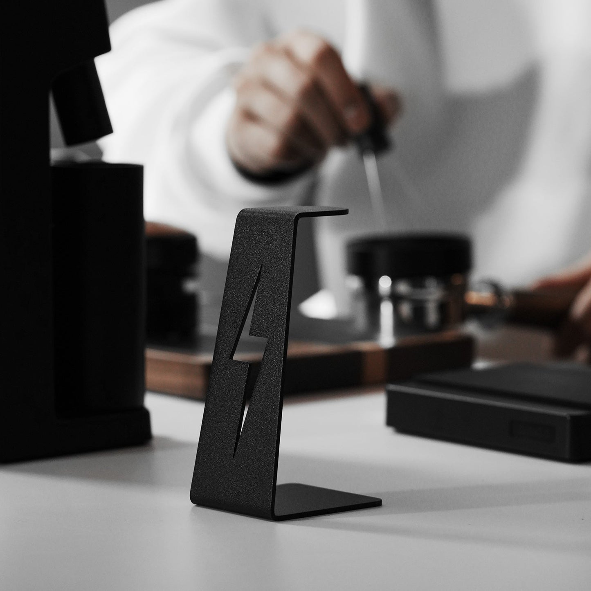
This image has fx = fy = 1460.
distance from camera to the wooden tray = 82.8 cm
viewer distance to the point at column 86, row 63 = 68.3 cm
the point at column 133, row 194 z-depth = 69.3 cm
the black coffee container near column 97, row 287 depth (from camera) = 68.6 cm
